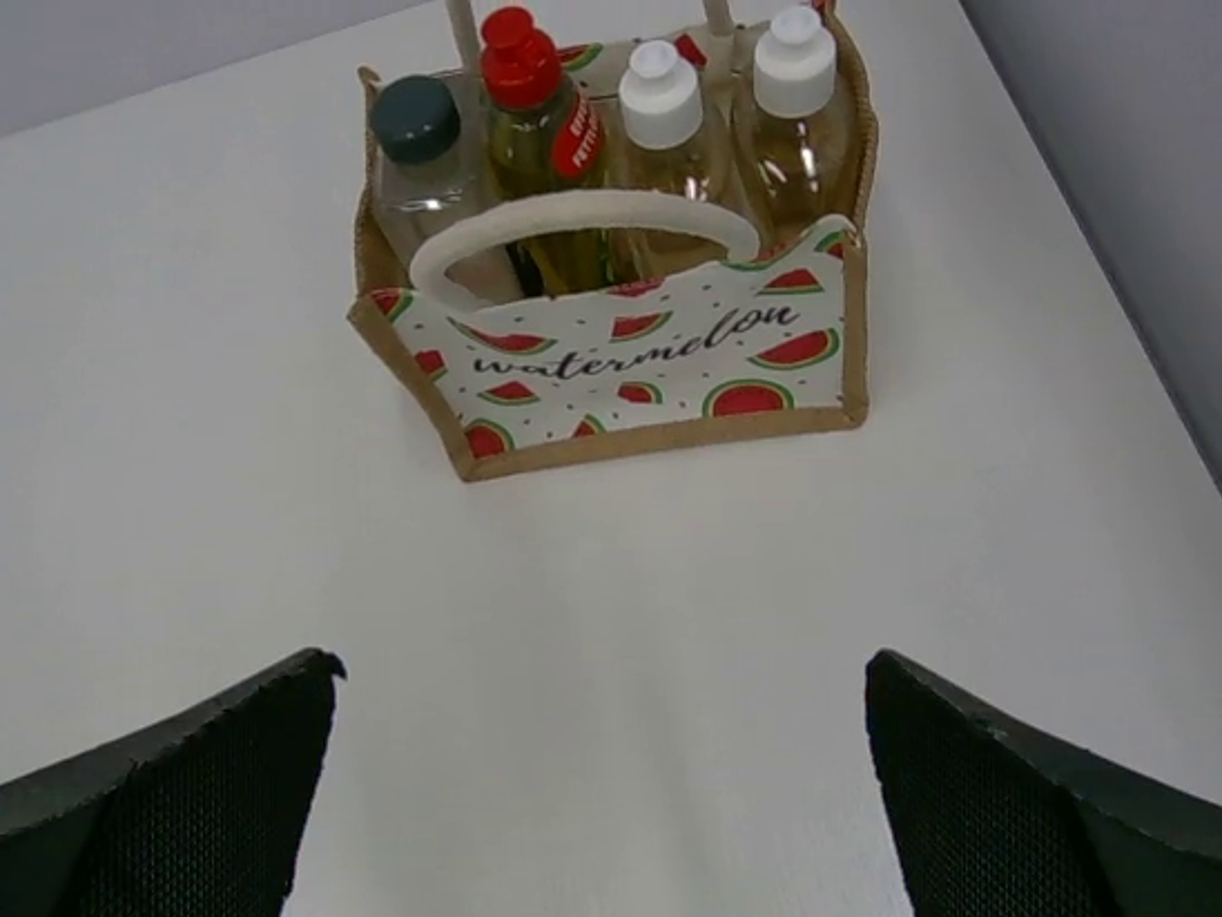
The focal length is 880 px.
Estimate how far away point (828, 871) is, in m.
0.39
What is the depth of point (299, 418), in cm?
52.0
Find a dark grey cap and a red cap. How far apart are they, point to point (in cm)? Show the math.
Dark grey cap: at (420, 130), depth ≈ 34.3 cm
Red cap: at (527, 74), depth ≈ 32.5 cm
Offset across the image ≈ 4.6 cm
Depth offset = 34.3 − 32.5 = 1.8 cm
Distance = √(offset across the image² + depth offset²) = √(4.6² + 1.8²) = 4.9 cm
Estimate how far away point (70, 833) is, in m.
0.08
